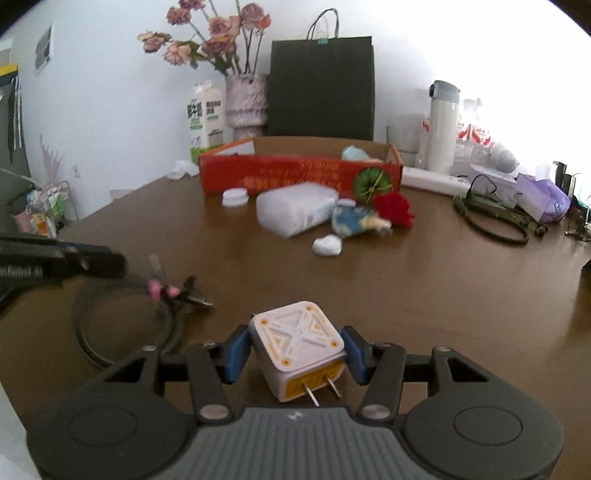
The point at (x=389, y=275) appears at a camera distance of 25.4 centimetres.
Looking at the point at (x=206, y=305) and the point at (x=303, y=142), what sits nearer the lens is the point at (x=206, y=305).
From where the picture was taken, the point at (x=394, y=133) is about 56.2 centimetres away.
In this photo, of the point at (x=332, y=373) and the point at (x=78, y=340), the more distant one is the point at (x=78, y=340).
In this image, the depth of the point at (x=464, y=316) is roughly 20.3 centimetres.
